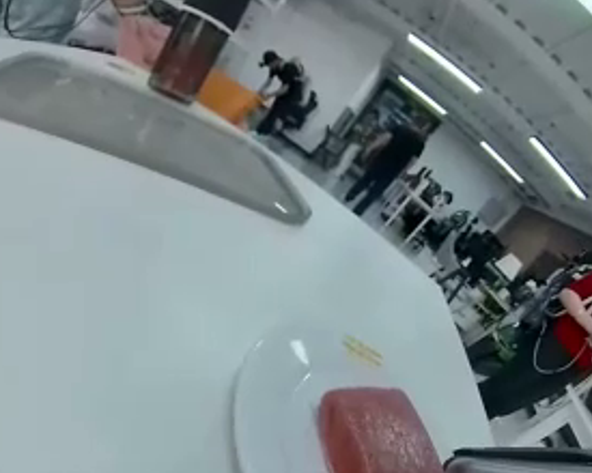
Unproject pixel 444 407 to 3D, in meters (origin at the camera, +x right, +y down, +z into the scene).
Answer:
(0.127, 0.136, 0.233)

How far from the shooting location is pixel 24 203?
0.146 metres

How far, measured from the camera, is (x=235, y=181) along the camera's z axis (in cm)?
33.8

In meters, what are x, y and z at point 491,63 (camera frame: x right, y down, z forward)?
(2.475, -2.315, 3.815)

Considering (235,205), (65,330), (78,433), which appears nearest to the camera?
(78,433)

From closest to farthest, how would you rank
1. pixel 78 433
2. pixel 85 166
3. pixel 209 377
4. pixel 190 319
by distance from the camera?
pixel 78 433 < pixel 209 377 < pixel 190 319 < pixel 85 166

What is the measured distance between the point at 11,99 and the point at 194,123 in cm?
25.2

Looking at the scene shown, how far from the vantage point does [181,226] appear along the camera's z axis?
21.6 centimetres

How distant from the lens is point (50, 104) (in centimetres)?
25.0

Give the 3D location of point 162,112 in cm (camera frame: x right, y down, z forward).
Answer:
(-17.0, -16.8, 41.1)

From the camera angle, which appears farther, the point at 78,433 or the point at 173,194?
the point at 173,194

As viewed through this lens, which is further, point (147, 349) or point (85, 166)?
point (85, 166)

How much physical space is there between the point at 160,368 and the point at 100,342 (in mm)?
27

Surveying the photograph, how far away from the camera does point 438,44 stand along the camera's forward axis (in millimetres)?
4361

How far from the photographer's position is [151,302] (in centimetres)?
14.5

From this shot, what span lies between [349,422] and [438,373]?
19.6cm

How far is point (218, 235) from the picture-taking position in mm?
237

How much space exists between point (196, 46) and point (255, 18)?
3213mm

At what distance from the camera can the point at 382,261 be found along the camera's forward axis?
46.9 centimetres

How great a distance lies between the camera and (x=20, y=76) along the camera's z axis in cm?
26.7

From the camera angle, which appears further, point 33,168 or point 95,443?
point 33,168

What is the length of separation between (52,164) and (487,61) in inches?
197.73

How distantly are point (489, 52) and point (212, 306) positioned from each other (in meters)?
4.856
